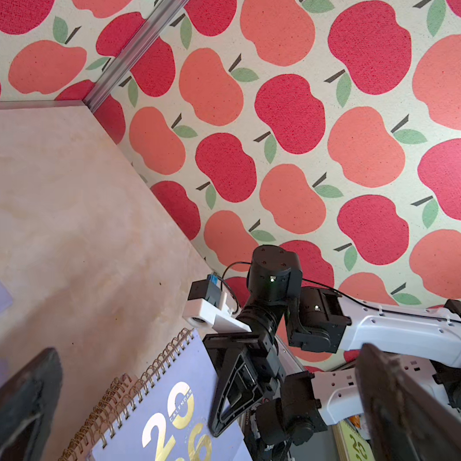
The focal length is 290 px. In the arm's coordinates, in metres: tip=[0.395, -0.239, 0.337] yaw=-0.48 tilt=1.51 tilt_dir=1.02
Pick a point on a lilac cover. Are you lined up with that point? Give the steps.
Lilac cover: at (190, 370)
Going straight down, the gripper lands: left of the image
Gap right in the image ≈ 0.148 m
Gap up in the image ≈ 0.113 m
Image right, in the arm's axes = (cos(yaw), sin(yaw)) = (cos(-0.48), sin(-0.48)) = (0.887, -0.462)
Image up, in the arm's axes = (-sin(yaw), cos(yaw)) = (0.462, 0.887)
Move = gap right * image right + gap up * image up = 0.148 * (0.887, -0.462) + 0.113 * (0.462, 0.887) = (0.183, 0.032) m
Target = tip + move = (0.395, -0.239) + (0.183, 0.032) = (0.578, -0.207) m
Length of the move = sqrt(0.183^2 + 0.032^2) = 0.186 m
Lined up (within 0.02 m)? 0.186 >= 0.02, so no
